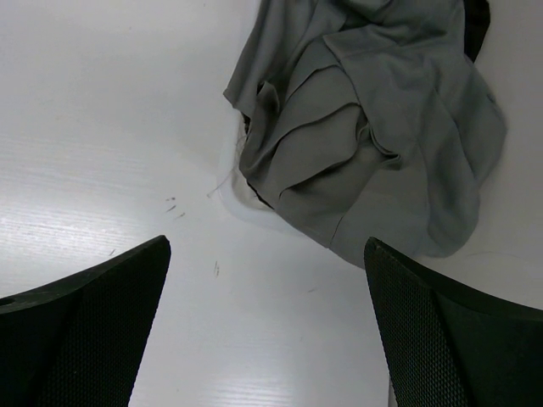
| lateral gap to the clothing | Right by 113 millimetres. |
